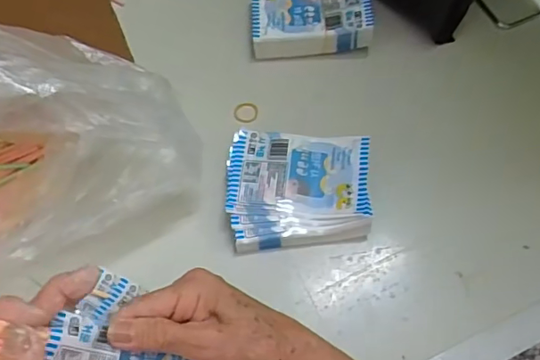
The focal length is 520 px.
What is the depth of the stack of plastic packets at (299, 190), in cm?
40.7
